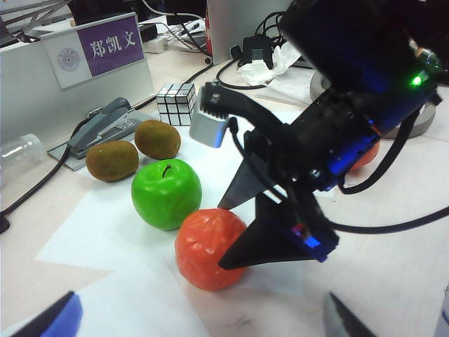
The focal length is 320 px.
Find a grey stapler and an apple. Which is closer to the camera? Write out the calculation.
Grey stapler: pixel (111, 123), depth ≈ 54.0 cm
Apple: pixel (165, 189), depth ≈ 34.2 cm
Compare the depths: 34.2 < 54.0
Closer to the camera: apple
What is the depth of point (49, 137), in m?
0.557
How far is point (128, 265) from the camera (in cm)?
34.6
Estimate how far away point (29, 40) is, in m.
0.511
